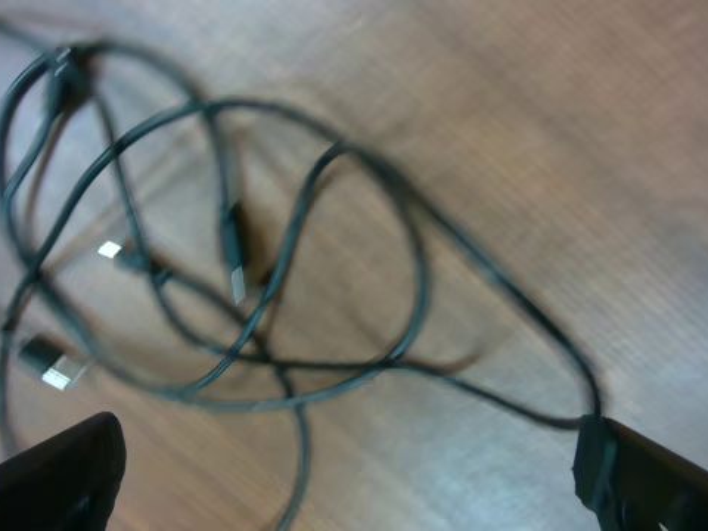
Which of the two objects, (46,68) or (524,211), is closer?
(524,211)

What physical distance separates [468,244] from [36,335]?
20.5cm

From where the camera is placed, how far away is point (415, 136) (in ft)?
0.489

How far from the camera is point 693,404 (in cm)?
15.6

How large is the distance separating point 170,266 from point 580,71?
158 millimetres

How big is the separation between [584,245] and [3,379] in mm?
279

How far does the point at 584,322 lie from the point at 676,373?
34 millimetres

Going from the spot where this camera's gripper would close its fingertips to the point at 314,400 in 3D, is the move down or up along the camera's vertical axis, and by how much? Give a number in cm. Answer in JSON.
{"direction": "down", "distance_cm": 2.1}

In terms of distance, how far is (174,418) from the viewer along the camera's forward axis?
22.1 cm

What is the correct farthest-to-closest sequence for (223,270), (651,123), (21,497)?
(223,270) → (651,123) → (21,497)

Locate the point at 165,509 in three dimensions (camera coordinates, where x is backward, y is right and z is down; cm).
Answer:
(-24.8, -9.8, 12.7)

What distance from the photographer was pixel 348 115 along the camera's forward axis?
15.2 cm

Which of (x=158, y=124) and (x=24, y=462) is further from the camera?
(x=158, y=124)

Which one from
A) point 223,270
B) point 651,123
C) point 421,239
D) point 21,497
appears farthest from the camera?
point 223,270

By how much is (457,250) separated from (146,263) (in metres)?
0.122

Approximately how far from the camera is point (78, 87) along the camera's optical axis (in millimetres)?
174

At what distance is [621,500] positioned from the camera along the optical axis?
0.082 meters

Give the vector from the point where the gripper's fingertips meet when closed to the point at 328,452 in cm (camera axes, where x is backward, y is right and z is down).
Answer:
(-10.9, -1.1, 4.5)

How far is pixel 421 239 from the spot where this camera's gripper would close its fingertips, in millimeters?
81

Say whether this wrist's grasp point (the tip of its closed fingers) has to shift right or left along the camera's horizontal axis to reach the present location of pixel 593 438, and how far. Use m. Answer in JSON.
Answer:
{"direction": "right", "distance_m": 0.046}

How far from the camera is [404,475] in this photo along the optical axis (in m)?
0.197

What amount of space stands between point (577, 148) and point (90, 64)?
0.545 ft

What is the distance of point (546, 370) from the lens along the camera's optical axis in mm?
165

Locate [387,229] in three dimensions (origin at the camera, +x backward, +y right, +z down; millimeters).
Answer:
(-162, 11, -12)

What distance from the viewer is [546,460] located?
6.99 inches

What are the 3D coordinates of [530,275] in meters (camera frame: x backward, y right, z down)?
(-0.155, 0.057, 0.003)

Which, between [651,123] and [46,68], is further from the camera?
[46,68]
